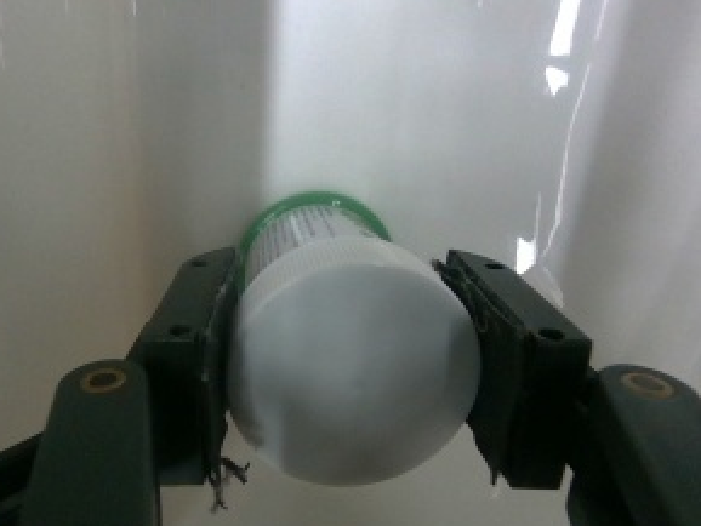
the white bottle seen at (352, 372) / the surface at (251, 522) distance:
121 millimeters.
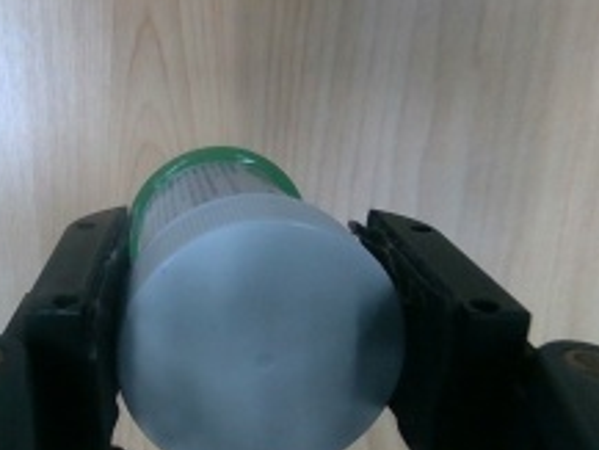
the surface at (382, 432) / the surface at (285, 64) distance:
180 millimeters.
